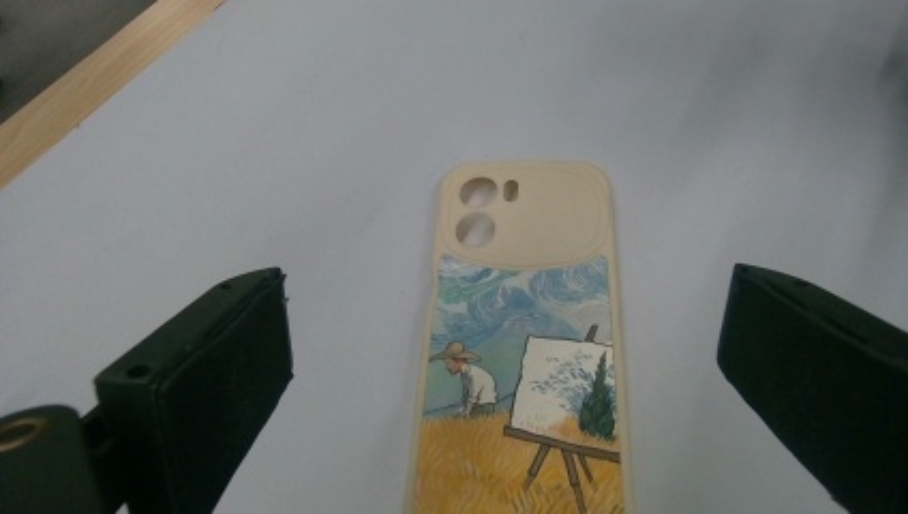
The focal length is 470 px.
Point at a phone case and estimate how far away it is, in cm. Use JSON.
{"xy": [521, 378], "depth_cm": 18.3}
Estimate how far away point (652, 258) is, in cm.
20.9
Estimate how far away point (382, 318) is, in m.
0.21
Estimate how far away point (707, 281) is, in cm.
20.0
